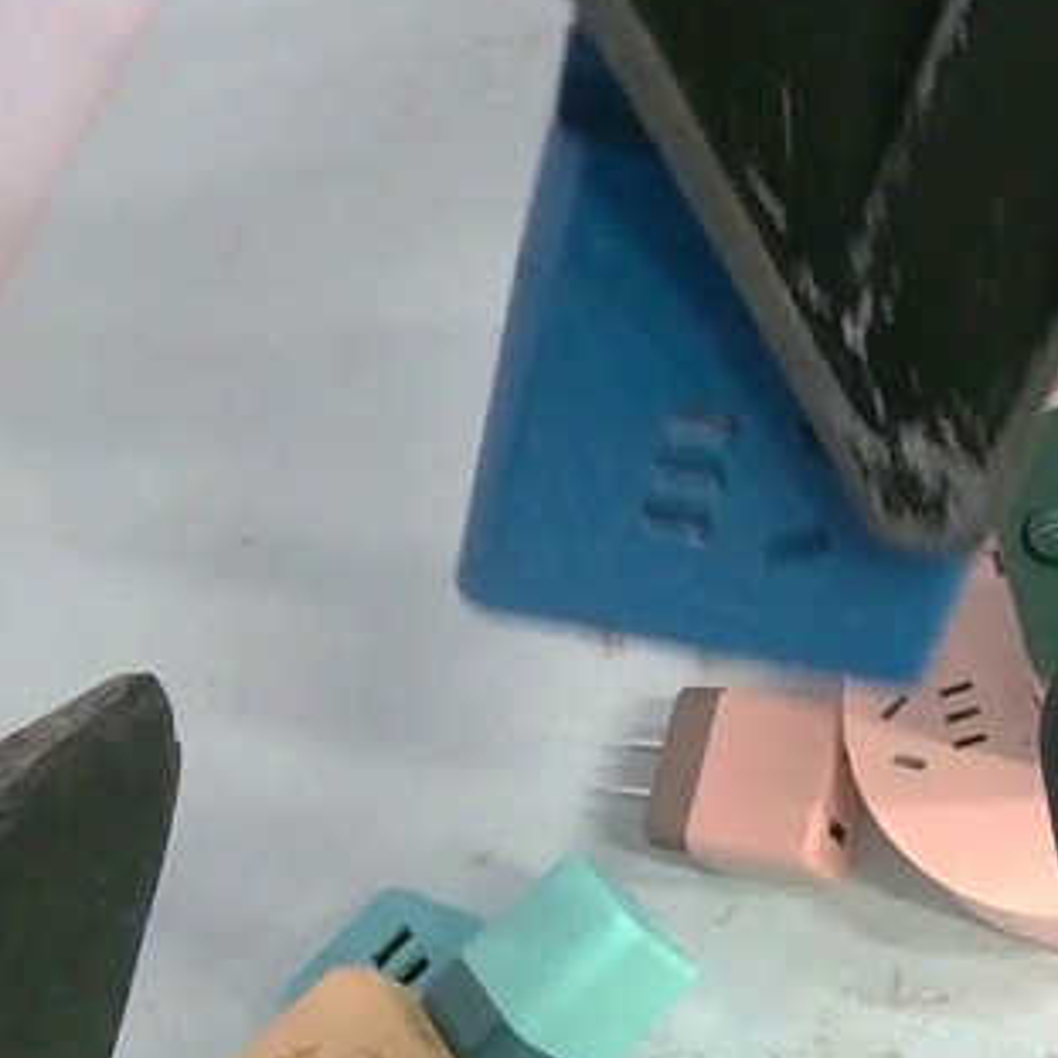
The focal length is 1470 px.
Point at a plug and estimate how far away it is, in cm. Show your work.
Location: (756, 811)
Opposite edges: (653, 778), (853, 788)
Size in pixels = sqrt((853 - 653)^2 + (788 - 778)^2) = 200 px
True size: about 4.8 cm
Depth = focal length * true size / size in pixels = 1470 * 4.8 / 200 = 35.3 cm
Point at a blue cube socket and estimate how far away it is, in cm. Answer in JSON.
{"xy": [668, 522], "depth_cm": 16.3}
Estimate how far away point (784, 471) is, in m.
0.159
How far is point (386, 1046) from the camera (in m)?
0.281
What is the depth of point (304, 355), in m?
0.540
